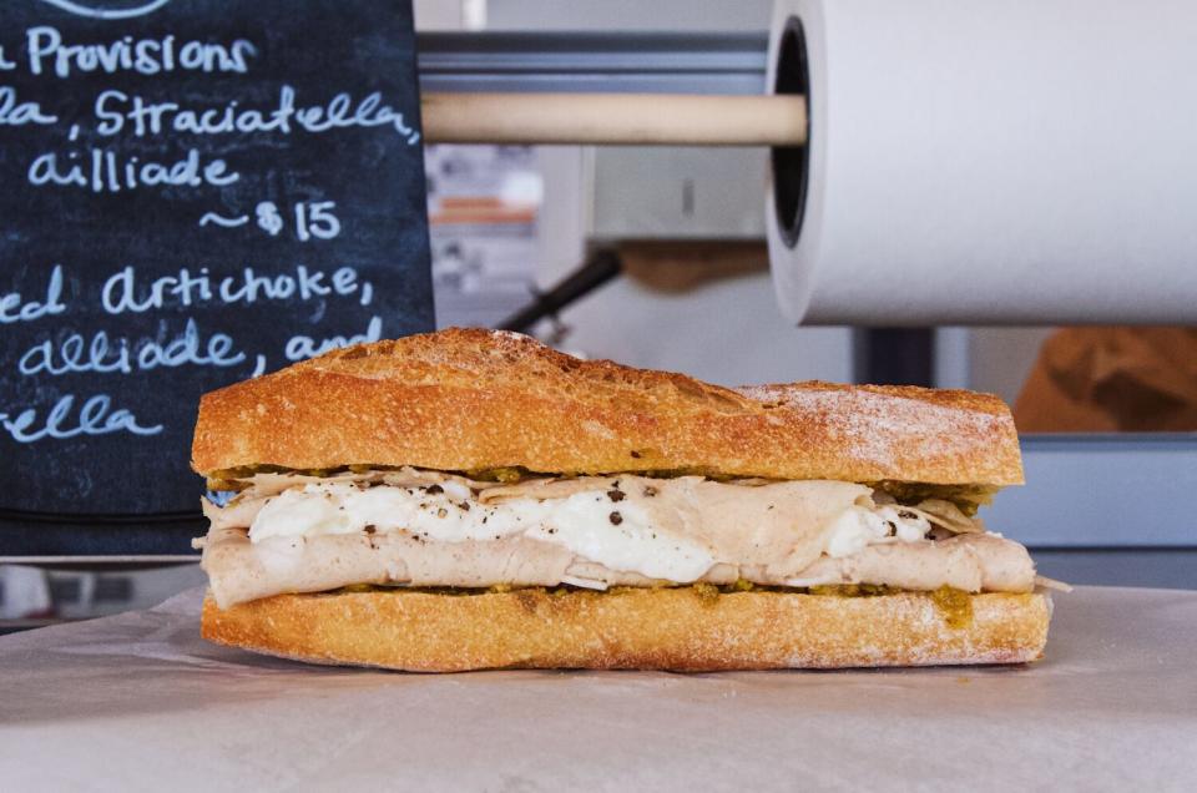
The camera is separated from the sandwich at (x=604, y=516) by 47.9 cm.
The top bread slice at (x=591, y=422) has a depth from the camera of 48.0 cm.
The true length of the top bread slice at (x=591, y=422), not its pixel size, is 20.1 cm.
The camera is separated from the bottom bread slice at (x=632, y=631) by 47.9 cm.
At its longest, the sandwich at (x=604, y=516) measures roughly 20.0 cm.
